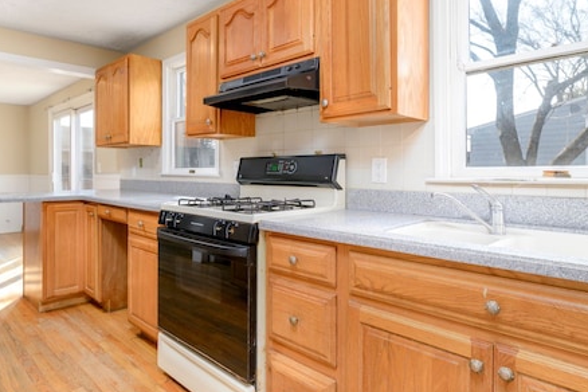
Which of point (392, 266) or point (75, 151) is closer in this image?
point (392, 266)

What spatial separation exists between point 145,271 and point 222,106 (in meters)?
1.15

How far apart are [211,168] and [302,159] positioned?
1223mm

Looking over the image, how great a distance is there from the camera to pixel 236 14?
2.29 metres

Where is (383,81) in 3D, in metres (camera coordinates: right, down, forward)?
(0.37, -0.49, 1.66)

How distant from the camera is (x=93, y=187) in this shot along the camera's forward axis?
4980mm

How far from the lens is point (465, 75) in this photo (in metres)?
1.83

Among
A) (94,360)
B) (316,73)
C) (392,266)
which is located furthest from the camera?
(94,360)

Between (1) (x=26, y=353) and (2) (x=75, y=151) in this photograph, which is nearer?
(1) (x=26, y=353)

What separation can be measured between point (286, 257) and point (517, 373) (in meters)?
0.84

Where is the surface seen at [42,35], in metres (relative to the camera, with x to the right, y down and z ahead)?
(-2.40, -1.53, 3.55)

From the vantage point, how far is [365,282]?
1.37 metres

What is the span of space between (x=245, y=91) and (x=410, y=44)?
858 mm

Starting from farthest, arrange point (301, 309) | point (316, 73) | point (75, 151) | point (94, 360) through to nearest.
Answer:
point (75, 151) > point (94, 360) > point (316, 73) > point (301, 309)

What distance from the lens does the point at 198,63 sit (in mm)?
2618

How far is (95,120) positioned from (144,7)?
4.69 feet

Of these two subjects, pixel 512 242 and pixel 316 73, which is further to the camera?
pixel 316 73

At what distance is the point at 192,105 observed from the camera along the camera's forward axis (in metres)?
2.68

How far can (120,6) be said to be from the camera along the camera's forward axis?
3.00 m

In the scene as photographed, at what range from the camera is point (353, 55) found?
175cm

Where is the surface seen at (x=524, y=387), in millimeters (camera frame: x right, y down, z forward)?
(585, 487, 1066)

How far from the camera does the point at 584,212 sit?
1.48 metres

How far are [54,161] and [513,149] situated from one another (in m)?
6.48
